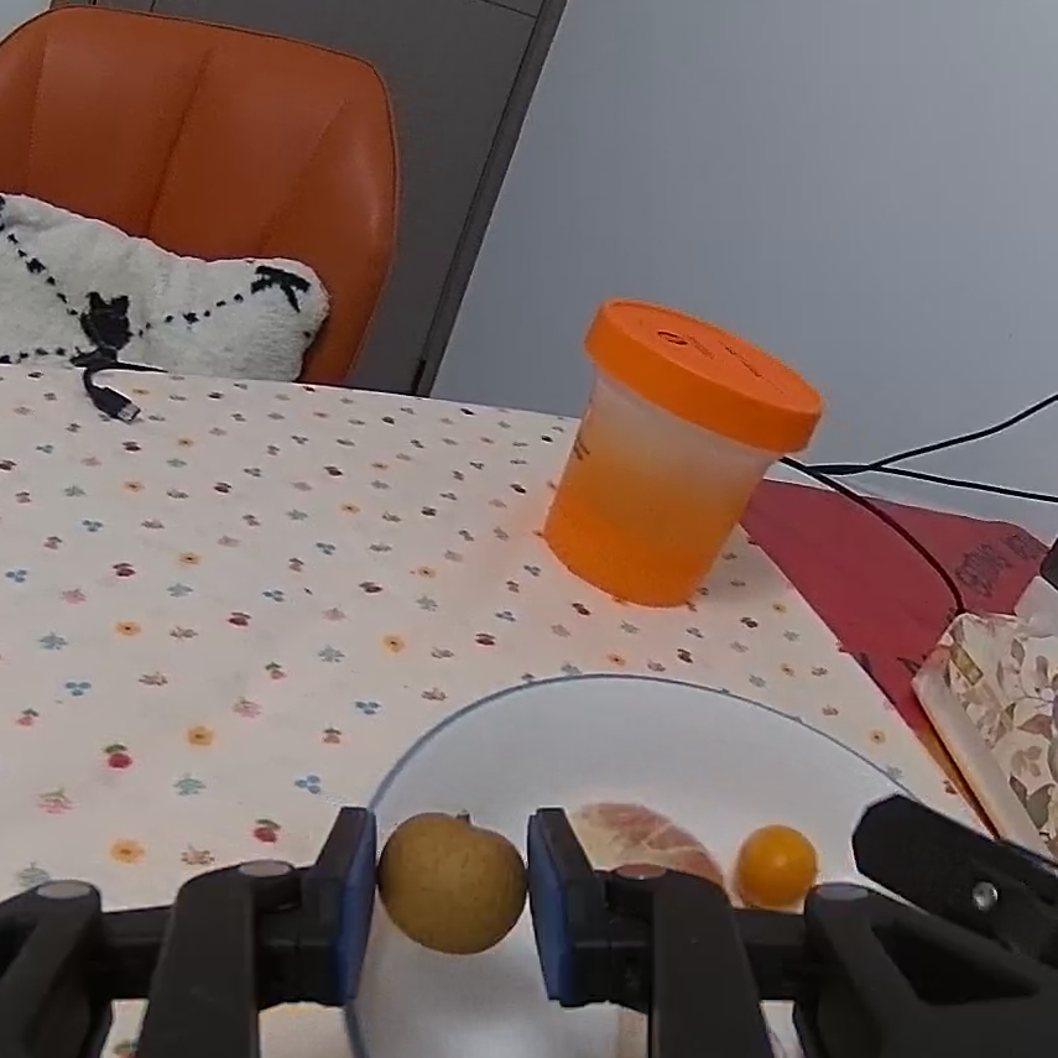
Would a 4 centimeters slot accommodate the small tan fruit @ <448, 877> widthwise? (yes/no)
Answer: yes
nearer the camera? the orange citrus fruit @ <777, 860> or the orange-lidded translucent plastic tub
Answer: orange citrus fruit
